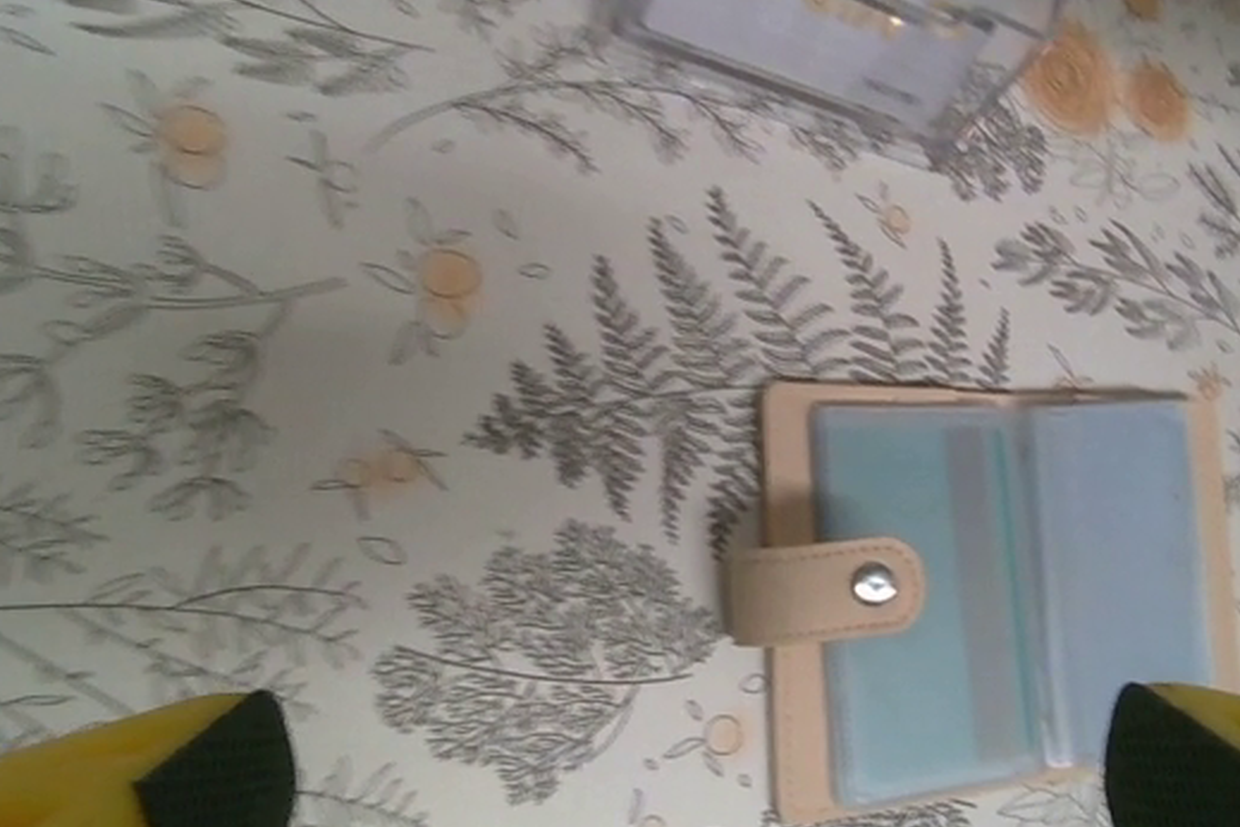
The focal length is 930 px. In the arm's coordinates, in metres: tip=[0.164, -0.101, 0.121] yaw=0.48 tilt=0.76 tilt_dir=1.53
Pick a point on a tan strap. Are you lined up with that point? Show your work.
Tan strap: at (792, 593)
Where the gripper would land if lowered vertically: (463, 652)
Gap right in the picture: about 0.067 m
Gap up in the picture: about 0.011 m
Picture right, in the arm's axes = (cos(yaw), sin(yaw)) = (cos(0.48), sin(0.48)) = (0.887, 0.462)
Picture up, in the arm's axes = (-sin(yaw), cos(yaw)) = (-0.462, 0.887)
Move = gap right * picture right + gap up * picture up = 0.067 * (0.887, 0.462) + 0.011 * (-0.462, 0.887) = (0.054, 0.041) m
Target = tip + move = (0.164, -0.101) + (0.054, 0.041) = (0.218, -0.060) m
Distance to move = sqrt(0.054^2 + 0.041^2) = 0.068 m
Lined up (within 0.02 m)? 0.068 >= 0.02, so no
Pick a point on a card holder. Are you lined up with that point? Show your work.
Card holder: at (1035, 534)
Where the gripper would land if lowered vertically: (463, 652)
Gap right in the picture: about 0.148 m
Gap up in the picture: about 0.025 m
Picture right, in the arm's axes = (cos(yaw), sin(yaw)) = (cos(0.48), sin(0.48)) = (0.887, 0.462)
Picture up, in the arm's axes = (-sin(yaw), cos(yaw)) = (-0.462, 0.887)
Move = gap right * picture right + gap up * picture up = 0.148 * (0.887, 0.462) + 0.025 * (-0.462, 0.887) = (0.120, 0.091) m
Target = tip + move = (0.164, -0.101) + (0.120, 0.091) = (0.284, -0.010) m
Distance to move = sqrt(0.120^2 + 0.091^2) = 0.151 m
Lined up (within 0.02 m)? 0.151 >= 0.02, so no
